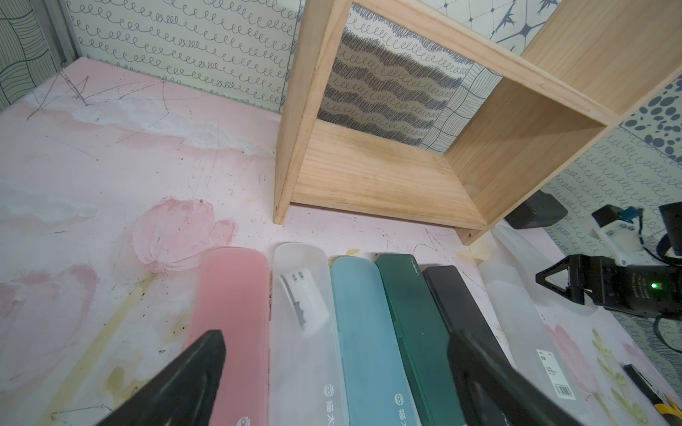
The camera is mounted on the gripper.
- Is moving up or moving down in the wrist cam view what aims the gripper at the light blue case at pixel 377,388?
- Down
- Fingers closer to the pink case at pixel 233,291 or the dark green case at pixel 422,336?
- The pink case
- How should I move, left or right, to get my gripper in line with the light blue case at pixel 377,388?
- Right
